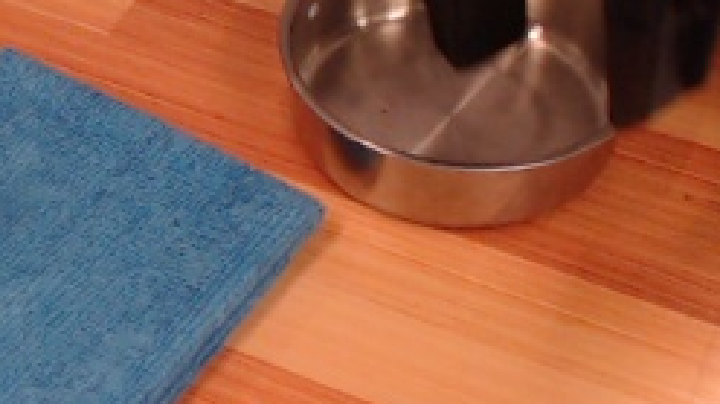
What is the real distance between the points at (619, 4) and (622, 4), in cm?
0.1
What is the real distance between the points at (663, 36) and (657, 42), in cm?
0.2
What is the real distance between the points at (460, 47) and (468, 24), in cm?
0.6
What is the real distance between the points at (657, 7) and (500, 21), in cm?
7.5
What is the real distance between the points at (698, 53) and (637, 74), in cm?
2.4
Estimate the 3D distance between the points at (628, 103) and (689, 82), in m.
0.022
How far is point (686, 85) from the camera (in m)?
0.428
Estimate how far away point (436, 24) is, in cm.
45.9
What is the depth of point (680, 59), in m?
0.422
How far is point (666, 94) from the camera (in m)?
0.423
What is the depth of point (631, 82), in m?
0.412
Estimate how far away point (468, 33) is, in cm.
46.0
